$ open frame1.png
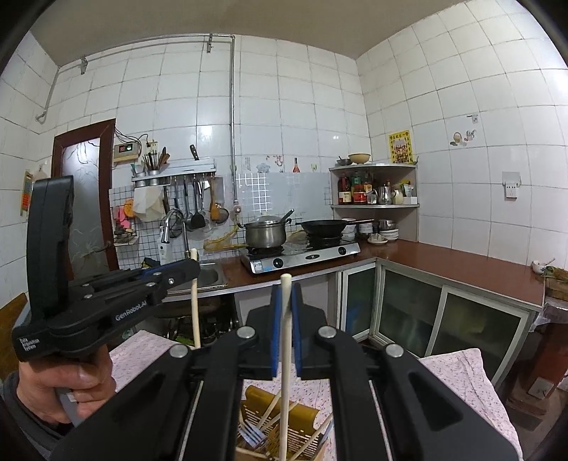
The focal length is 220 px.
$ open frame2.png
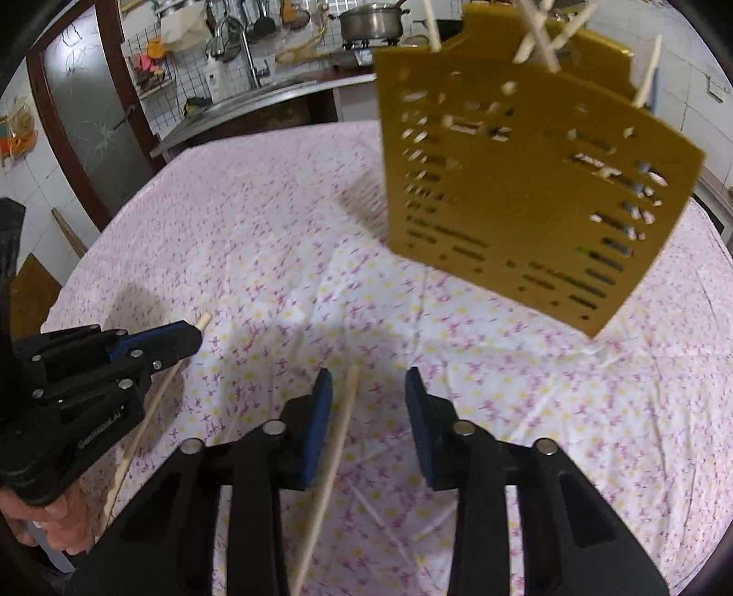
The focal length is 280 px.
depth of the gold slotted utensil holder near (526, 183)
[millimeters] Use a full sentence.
Looking through the camera, the gold slotted utensil holder near (526, 183) is about 104 mm away.
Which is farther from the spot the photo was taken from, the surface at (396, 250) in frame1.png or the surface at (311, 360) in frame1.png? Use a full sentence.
Checking the surface at (396, 250) in frame1.png against the surface at (311, 360) in frame1.png, the farther from the camera turns out to be the surface at (396, 250) in frame1.png.
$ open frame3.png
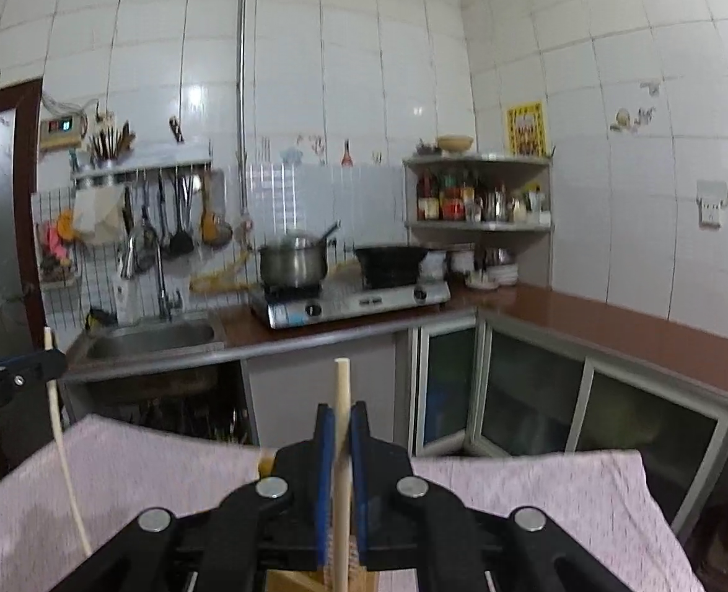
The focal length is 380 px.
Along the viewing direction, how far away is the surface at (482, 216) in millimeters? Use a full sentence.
In this image, the depth of the surface at (482, 216) is roughly 1763 mm.
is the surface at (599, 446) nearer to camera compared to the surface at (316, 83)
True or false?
True.
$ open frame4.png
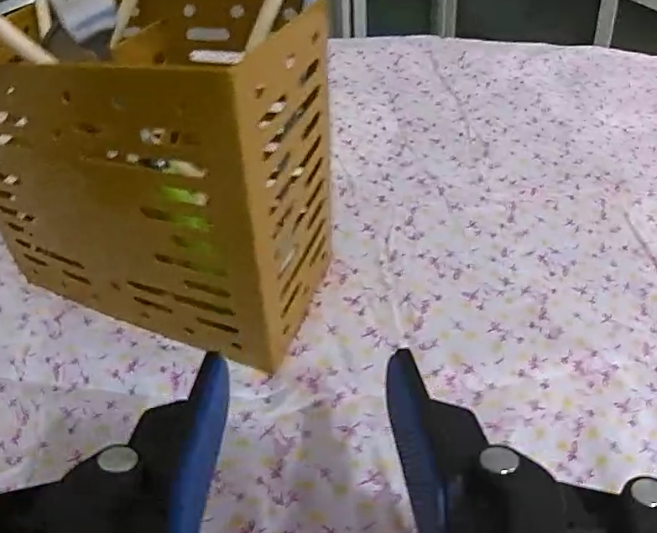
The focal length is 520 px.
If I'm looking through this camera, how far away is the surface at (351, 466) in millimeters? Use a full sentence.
The estimated depth of the surface at (351, 466) from the camera is 179 mm.
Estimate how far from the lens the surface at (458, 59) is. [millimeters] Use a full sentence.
The surface at (458, 59) lies at roughly 400 mm from the camera.
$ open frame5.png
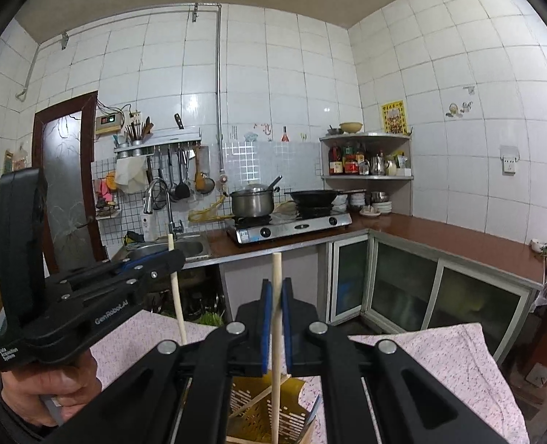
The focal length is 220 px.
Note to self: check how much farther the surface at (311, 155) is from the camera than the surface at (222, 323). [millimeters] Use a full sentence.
The depth of the surface at (311, 155) exceeds that of the surface at (222, 323) by 619 mm.
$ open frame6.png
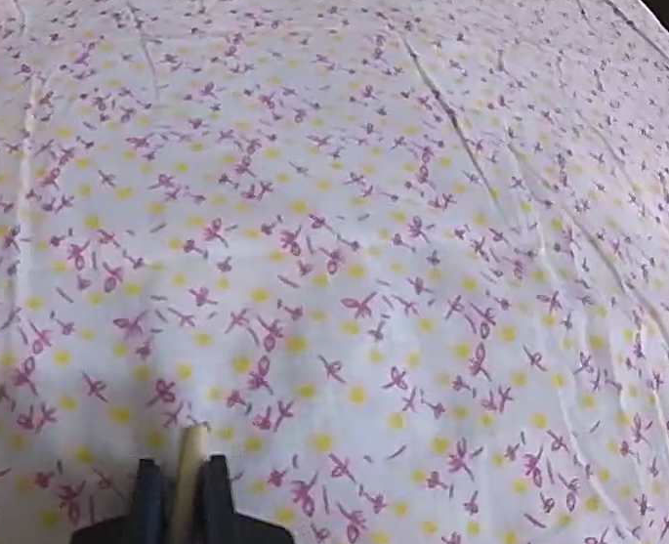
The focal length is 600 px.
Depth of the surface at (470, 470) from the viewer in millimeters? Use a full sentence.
In this image, the depth of the surface at (470, 470) is roughly 134 mm.
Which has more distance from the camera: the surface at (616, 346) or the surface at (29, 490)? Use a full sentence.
Between the surface at (616, 346) and the surface at (29, 490), the one that lies farther from the camera is the surface at (616, 346).
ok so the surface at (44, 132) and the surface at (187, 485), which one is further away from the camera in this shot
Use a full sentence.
Seen from the camera, of the surface at (44, 132) and the surface at (187, 485) the further one is the surface at (44, 132).
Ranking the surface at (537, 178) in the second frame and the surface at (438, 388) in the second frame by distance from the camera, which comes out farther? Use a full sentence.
Measured from the camera, the farther of the surface at (537, 178) in the second frame and the surface at (438, 388) in the second frame is the surface at (438, 388) in the second frame.
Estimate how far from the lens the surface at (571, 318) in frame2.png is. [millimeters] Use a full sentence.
Relative to the camera, the surface at (571, 318) in frame2.png sits at a depth of 139 mm.
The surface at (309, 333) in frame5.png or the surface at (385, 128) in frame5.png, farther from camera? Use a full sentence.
Of the pair the surface at (309, 333) in frame5.png and the surface at (385, 128) in frame5.png, the one farther out is the surface at (385, 128) in frame5.png.
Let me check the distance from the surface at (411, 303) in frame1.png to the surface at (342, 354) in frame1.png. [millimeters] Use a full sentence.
Taking depth into account, the surface at (411, 303) in frame1.png and the surface at (342, 354) in frame1.png are 1381 mm apart.
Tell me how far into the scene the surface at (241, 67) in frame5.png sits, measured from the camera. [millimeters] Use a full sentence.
The camera is separated from the surface at (241, 67) in frame5.png by 1417 mm.
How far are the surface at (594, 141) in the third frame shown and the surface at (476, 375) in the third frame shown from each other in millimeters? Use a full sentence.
The distance from the surface at (594, 141) in the third frame shown to the surface at (476, 375) in the third frame shown is 1196 mm.
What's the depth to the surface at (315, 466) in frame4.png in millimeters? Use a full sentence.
Measured from the camera, the surface at (315, 466) in frame4.png is 180 mm away.
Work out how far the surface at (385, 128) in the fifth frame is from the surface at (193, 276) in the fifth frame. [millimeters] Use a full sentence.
As the crow flies, the surface at (385, 128) in the fifth frame to the surface at (193, 276) in the fifth frame is 1877 mm.
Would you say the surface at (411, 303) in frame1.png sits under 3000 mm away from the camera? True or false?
True.
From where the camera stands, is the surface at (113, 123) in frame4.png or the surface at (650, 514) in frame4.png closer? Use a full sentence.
Looking at the surface at (113, 123) in frame4.png and the surface at (650, 514) in frame4.png, the camera sits closer to the surface at (650, 514) in frame4.png.
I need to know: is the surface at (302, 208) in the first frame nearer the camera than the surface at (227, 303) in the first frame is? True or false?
False.
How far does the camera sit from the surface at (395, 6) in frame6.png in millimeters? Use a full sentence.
In camera coordinates, the surface at (395, 6) in frame6.png has a depth of 263 mm.
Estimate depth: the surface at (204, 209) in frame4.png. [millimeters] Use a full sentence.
Measured from the camera, the surface at (204, 209) in frame4.png is 157 mm away.
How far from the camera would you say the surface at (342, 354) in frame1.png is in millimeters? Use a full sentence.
Seen from the camera, the surface at (342, 354) in frame1.png lies at a depth of 61 mm.
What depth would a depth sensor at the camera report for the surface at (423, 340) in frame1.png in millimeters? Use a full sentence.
Relative to the camera, the surface at (423, 340) in frame1.png sits at a depth of 1013 mm.
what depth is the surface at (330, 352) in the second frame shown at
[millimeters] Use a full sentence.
Judging by eye, the surface at (330, 352) in the second frame shown is 148 mm from the camera.
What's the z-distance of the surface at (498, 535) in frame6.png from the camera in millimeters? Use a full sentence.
The z-distance from the camera to the surface at (498, 535) in frame6.png is 125 mm.
